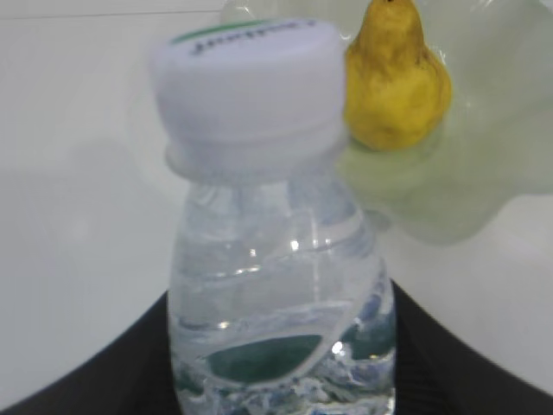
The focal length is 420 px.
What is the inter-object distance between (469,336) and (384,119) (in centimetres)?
12.9

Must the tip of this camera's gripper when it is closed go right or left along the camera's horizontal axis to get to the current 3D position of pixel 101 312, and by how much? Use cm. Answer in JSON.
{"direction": "left", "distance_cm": 10.2}

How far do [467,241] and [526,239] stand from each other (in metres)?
0.036

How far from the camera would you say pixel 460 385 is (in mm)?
69

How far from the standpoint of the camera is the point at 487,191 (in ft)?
0.829

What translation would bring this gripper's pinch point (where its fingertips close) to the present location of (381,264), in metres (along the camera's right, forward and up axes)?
(0.060, 0.135, -0.011)

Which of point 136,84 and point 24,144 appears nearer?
point 24,144

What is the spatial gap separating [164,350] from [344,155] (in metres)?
0.219

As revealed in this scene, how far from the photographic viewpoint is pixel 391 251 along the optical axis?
259 millimetres

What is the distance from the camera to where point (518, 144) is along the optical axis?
257 millimetres

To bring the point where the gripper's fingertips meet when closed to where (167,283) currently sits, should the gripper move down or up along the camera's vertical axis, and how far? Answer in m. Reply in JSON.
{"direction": "down", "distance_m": 0.021}

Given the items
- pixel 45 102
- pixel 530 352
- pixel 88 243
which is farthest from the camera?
pixel 45 102

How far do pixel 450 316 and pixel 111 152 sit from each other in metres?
0.236

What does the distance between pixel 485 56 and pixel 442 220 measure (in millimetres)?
121

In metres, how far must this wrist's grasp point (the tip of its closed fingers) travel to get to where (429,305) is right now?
0.154

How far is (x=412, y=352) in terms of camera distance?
0.270ft

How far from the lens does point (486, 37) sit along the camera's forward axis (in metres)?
0.291

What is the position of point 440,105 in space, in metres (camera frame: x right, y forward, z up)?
(0.095, 0.249, 0.051)

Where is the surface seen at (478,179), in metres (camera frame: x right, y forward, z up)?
(0.123, 0.263, 0.008)

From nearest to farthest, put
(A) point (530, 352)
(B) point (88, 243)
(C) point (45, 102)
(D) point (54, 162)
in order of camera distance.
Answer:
1. (A) point (530, 352)
2. (B) point (88, 243)
3. (D) point (54, 162)
4. (C) point (45, 102)

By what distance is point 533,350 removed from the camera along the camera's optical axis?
0.767 ft

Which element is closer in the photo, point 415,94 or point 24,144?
point 415,94

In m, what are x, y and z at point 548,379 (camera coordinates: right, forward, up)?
(0.144, 0.227, -0.099)

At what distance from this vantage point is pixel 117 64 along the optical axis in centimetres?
32.3

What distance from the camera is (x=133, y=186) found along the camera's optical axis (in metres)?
0.278

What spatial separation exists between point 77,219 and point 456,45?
0.283 metres

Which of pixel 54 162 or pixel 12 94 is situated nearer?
pixel 54 162
